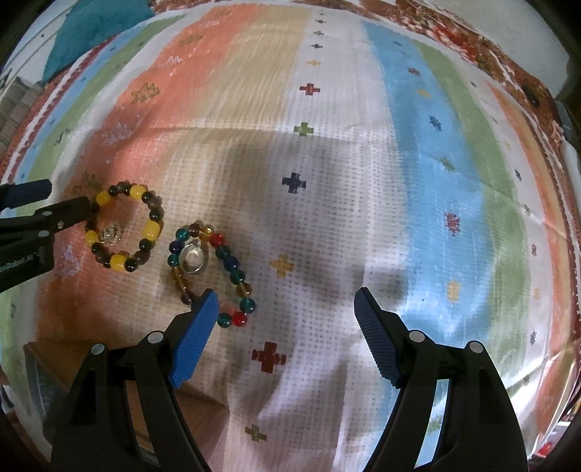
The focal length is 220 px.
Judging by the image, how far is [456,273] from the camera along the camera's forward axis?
0.141m

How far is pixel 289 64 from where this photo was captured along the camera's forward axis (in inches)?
7.66

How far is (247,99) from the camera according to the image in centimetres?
17.5

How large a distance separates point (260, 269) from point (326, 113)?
0.142 metres

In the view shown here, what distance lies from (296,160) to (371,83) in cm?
14.7

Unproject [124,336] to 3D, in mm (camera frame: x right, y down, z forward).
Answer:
(-117, 70, 113)

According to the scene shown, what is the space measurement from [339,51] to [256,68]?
11.8cm

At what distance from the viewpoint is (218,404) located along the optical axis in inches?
4.31

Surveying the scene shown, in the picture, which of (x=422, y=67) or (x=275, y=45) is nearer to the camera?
(x=275, y=45)

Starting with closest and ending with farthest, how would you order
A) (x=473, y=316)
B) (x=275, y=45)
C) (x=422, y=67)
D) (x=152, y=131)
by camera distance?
(x=473, y=316)
(x=152, y=131)
(x=275, y=45)
(x=422, y=67)

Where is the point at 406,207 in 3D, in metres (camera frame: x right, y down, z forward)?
(0.087, -0.022, 0.150)

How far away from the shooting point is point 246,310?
0.413 feet

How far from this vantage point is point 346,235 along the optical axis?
0.466ft

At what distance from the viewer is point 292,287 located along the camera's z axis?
132 mm

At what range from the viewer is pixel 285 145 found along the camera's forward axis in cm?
16.0

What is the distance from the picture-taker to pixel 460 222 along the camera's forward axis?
0.153m

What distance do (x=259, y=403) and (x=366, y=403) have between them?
0.069 metres

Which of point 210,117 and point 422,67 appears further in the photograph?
point 422,67

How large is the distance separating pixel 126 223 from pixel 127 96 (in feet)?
0.593

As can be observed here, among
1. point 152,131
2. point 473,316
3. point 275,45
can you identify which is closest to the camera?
point 473,316

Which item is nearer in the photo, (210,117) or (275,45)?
(210,117)

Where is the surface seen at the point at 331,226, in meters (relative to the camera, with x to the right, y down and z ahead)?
(0.027, -0.007, 0.143)

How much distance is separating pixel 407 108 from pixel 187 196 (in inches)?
9.03
